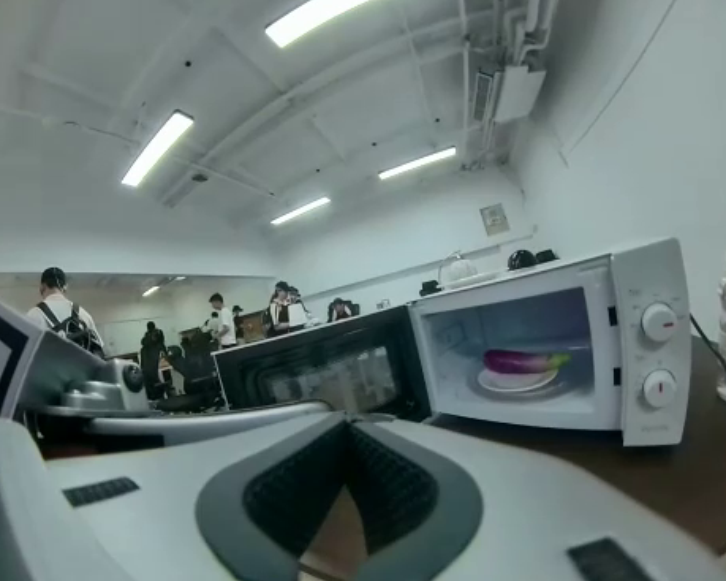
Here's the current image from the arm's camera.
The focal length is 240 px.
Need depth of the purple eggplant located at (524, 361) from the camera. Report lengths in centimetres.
Around 39.0 centimetres.
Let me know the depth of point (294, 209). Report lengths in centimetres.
Its depth is about 416.3 centimetres.
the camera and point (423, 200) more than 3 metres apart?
Yes.
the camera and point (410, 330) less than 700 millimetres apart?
Yes.
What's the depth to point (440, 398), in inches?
17.4 inches from the camera.
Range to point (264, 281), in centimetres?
I'd say 524.4 centimetres.
